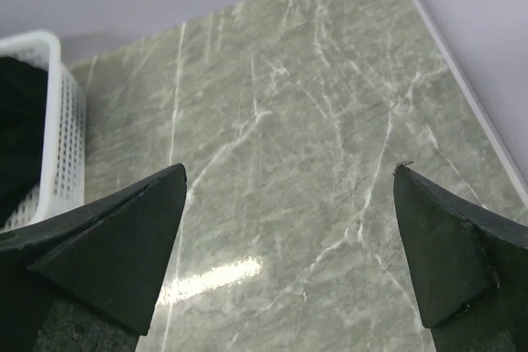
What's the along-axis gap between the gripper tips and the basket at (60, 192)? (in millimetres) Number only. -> 120
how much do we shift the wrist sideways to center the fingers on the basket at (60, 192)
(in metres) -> 0.267 to the left
